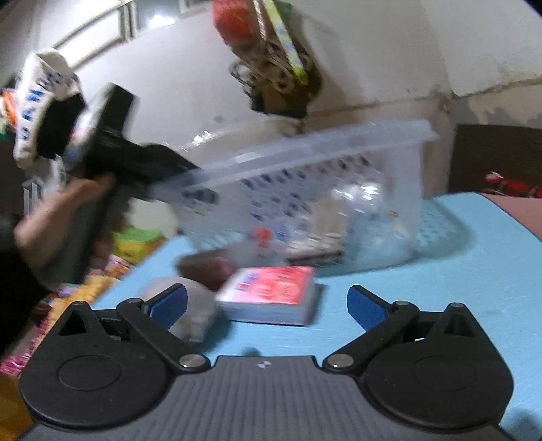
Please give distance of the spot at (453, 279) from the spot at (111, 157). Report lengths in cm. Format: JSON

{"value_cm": 31.2}

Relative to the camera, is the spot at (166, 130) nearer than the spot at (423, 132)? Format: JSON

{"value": false}

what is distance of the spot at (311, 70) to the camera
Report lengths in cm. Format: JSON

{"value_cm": 74.7}

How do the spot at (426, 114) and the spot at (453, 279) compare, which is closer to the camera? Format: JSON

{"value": "spot at (453, 279)"}

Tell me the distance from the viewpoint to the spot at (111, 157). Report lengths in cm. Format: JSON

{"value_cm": 18.1}

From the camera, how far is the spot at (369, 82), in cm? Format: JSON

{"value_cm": 95.3}

